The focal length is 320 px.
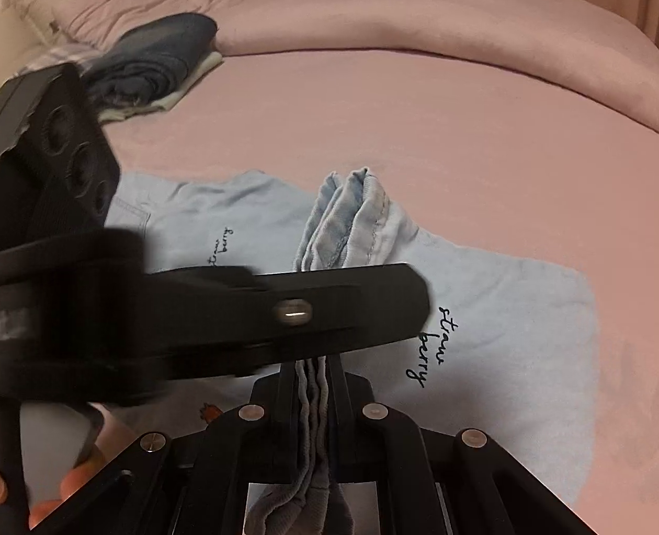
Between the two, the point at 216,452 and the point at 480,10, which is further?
the point at 480,10

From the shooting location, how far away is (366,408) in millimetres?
77

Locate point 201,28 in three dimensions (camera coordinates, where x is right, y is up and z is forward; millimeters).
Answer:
(-206, 400, 402)

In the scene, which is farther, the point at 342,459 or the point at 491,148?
the point at 491,148

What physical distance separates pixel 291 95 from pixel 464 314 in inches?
12.80

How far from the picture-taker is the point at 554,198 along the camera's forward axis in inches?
8.79

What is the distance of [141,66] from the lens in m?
0.342

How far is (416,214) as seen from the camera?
22.9 cm

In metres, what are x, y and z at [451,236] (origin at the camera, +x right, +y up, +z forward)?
(0.084, 0.021, 0.214)

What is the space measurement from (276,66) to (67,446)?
505mm

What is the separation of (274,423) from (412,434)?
3.3 centimetres

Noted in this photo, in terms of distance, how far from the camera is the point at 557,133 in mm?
270

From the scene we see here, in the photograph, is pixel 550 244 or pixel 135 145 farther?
pixel 135 145

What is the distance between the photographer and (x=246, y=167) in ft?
0.927

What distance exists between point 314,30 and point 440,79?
0.708 feet

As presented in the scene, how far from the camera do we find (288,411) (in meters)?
0.077

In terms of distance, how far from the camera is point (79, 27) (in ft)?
1.481
